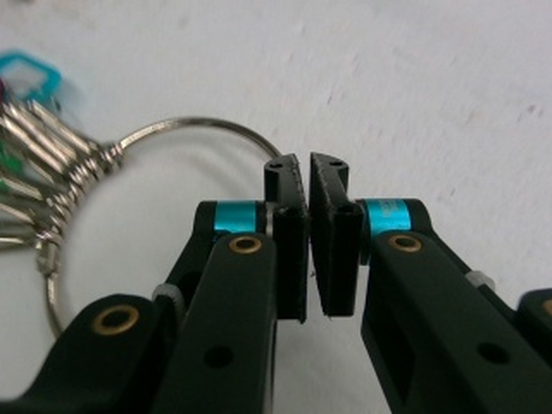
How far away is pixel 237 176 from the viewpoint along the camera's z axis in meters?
0.14

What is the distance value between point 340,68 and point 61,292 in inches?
5.47

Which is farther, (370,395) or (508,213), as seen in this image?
(508,213)

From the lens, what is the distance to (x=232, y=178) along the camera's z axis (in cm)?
13.9

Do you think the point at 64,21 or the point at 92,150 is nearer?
the point at 92,150

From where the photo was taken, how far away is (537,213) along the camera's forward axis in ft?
0.44

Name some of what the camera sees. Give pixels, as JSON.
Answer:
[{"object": "wire ring", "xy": [166, 125]}]

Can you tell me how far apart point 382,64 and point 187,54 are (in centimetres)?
8.7

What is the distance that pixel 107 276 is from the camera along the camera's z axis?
121 mm

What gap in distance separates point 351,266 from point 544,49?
0.16 meters

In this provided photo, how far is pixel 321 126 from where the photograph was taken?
5.90 inches

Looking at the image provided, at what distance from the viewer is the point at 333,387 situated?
4.27 inches

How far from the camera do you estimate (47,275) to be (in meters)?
0.12

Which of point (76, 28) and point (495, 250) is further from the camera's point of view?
point (76, 28)

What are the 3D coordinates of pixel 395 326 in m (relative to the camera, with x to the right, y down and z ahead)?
(0.021, 0.022, 0.067)

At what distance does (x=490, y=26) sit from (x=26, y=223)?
0.21m

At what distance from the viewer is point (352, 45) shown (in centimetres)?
17.1

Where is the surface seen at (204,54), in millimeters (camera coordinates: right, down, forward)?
(-32, -68, 166)
